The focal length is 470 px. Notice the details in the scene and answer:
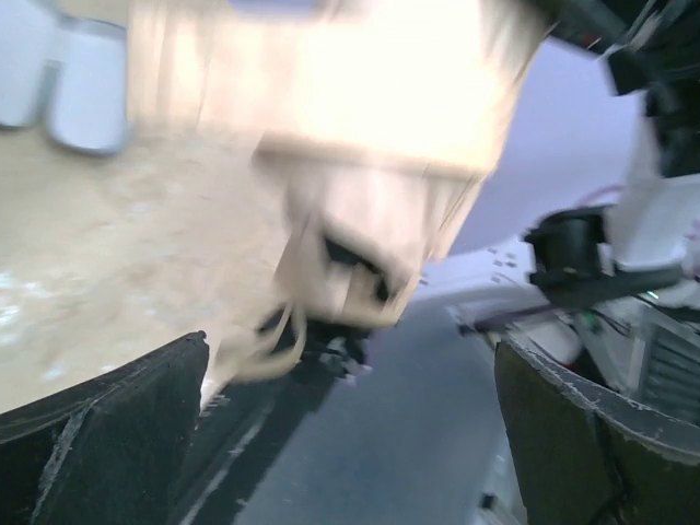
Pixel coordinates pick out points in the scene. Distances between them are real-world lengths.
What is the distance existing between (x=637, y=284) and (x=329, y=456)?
1.471 ft

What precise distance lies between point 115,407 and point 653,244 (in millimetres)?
428

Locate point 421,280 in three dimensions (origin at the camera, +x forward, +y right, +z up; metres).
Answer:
(0.566, 0.087, -0.022)

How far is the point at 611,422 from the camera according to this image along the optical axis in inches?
3.06

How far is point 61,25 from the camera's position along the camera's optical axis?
58.6cm

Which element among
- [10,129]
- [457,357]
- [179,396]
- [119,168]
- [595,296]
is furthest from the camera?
[457,357]

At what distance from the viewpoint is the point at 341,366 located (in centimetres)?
71.3

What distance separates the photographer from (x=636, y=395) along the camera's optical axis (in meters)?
0.607

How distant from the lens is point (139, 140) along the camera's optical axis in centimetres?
61.0

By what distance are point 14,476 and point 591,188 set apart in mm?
799

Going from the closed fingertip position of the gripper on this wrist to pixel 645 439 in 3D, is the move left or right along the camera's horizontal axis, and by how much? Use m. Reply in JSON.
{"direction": "right", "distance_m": 0.045}

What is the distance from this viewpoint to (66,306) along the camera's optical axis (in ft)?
1.643

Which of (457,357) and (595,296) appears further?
(457,357)

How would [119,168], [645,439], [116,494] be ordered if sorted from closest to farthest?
[645,439] < [116,494] < [119,168]

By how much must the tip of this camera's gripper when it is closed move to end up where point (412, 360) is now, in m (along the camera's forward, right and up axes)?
(0.675, 0.111, -0.147)

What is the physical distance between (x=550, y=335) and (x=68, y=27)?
1034 millimetres

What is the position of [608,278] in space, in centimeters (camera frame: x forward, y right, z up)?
(44.3, 25.3, -1.5)

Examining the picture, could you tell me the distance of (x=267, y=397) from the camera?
2.020ft

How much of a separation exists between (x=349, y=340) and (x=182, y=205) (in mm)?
313

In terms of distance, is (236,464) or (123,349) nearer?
(123,349)

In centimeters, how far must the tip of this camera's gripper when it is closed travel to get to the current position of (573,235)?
39.1

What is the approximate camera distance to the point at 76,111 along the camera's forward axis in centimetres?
56.3

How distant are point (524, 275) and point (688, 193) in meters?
0.196

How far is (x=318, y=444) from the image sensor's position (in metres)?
0.645

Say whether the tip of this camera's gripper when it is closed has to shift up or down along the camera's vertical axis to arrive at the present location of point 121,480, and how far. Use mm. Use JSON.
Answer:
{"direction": "down", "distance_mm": 19}

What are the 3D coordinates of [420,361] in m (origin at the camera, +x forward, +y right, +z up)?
(0.835, 0.127, -0.177)

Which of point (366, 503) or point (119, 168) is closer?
point (119, 168)
